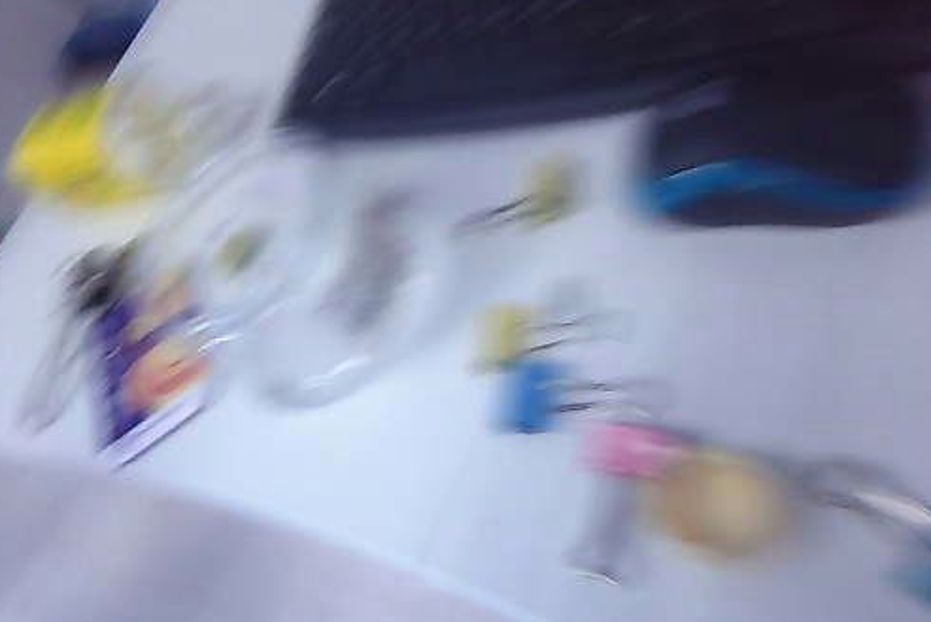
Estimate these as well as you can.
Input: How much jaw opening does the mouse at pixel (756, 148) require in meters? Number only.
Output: 0.046
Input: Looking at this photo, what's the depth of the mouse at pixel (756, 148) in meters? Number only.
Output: 0.259
